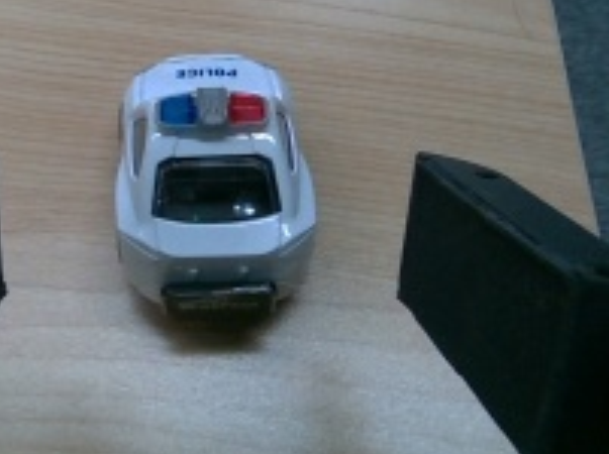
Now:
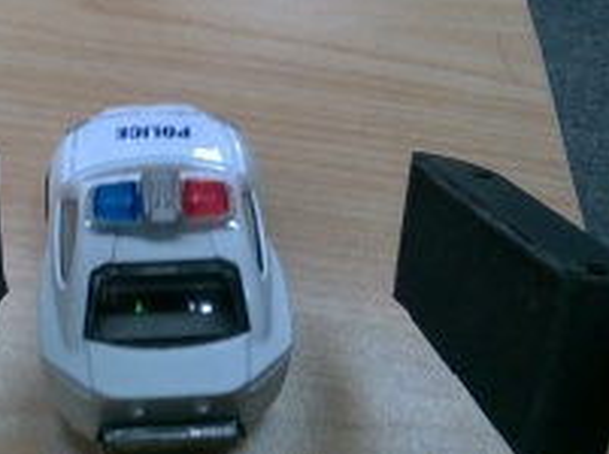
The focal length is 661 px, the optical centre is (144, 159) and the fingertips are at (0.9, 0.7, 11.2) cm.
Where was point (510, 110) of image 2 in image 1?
[522, 61]
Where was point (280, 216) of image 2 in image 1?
[313, 146]
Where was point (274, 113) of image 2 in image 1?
[310, 65]
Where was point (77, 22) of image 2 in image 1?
out of view
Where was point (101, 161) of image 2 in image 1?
[164, 93]
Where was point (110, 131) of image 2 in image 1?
[172, 72]
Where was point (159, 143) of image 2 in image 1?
[211, 80]
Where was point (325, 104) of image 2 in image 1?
[356, 57]
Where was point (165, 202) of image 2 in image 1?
[215, 110]
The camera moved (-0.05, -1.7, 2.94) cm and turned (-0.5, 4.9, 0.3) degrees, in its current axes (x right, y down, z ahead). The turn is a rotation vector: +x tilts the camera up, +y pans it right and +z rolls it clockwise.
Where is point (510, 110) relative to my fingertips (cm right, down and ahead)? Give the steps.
In image 1: (522, 61)
Lens distortion: small
Without the rotation = (522, 61) rotated by (0.5, -4.9, -0.3) degrees = (450, 58)
Parallax in x = 450 - 510 = -60 px
Pixels from centre = 450 - 144 = 306 px
Depth = (focal length * move right - pixels from centre * move ahead) / parallax = (661 * (-0.05) - 306 * 2.94) / (-60) = (-33.05 - 899.64) / (-60) = -932.69 / (-60) = 15.5 cm
Right of the camera = (x - centre x) * depth / focal length = (510 - 144) * 15.5 / 661 = 8.6 cm
Down from the camera = (y - centre y) * depth / focal length = (110 - 159) * 15.5 / 661 = -1.1 cm
From the fingertips = (right, down, depth) - fingertips = (8.6, -1.1, 15.5) - (0.9, 0.7, 11.2) = (7.7, -1.8, 4.3) cm
Between the fingers? no
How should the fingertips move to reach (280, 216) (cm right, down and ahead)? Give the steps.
In image 1: (313, 146)
Lens distortion: small
Without the rotation = (313, 146) rotated by (0.5, -4.9, -0.3) degrees = (254, 140)
Parallax in y = 140 - 216 = -76 px
Pixels from centre = 140 - 159 = -19 px
Depth = (focal length * move down - pixels from centre * move ahead) / parallax = (661 * (-1.7) - (-19) * 2.94) / (-76) = (-1123.7 - (-55.86)) / (-76) = -1067.84 / (-76) = 14.1 cm
Right of the camera = (x - centre x) * depth / focal length = (280 - 144) * 14.1 / 661 = 2.9 cm
Down from the camera = (y - centre y) * depth / focal length = (216 - 159) * 14.1 / 661 = 1.2 cm
From the fingertips = (right, down, depth) - fingertips = (2.9, 1.2, 14.1) - (0.9, 0.7, 11.2) = (2.0, 0.5, 2.9) cm
Between the fingers? no
